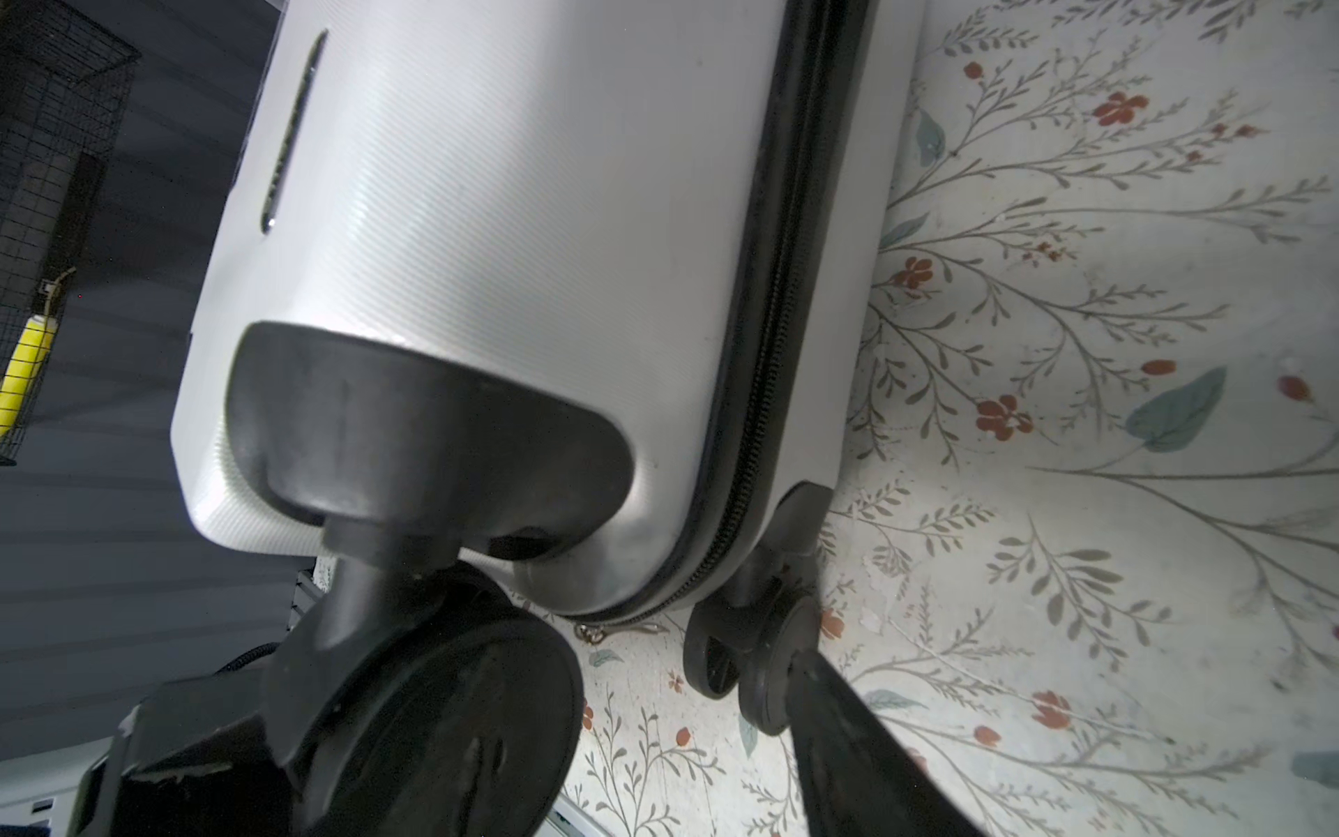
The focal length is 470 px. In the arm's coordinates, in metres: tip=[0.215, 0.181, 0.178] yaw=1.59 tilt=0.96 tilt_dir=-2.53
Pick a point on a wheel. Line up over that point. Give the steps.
Wheel: at (788, 635)
Where the gripper would land: (861, 604)
Gap right in the picture ≈ -0.020 m
Gap up in the picture ≈ -0.010 m
Picture right, in the arm's axes = (cos(yaw), sin(yaw)) = (cos(1.59), sin(1.59)) = (-0.019, 1.000)
Picture up, in the arm's axes = (-sin(yaw), cos(yaw)) = (-1.000, -0.019)
Move = gap right × picture right + gap up × picture up = -0.020 × (-0.019, 1.000) + (-0.010) × (-1.000, -0.019) = (0.010, -0.020) m
Target = tip + move = (0.215, 0.181) + (0.010, -0.020) = (0.225, 0.161) m
Length of the move = √(0.010² + (-0.020)²) = 0.022 m
Lined up already (within 0.02 m)? 0.022 ≥ 0.02, so no
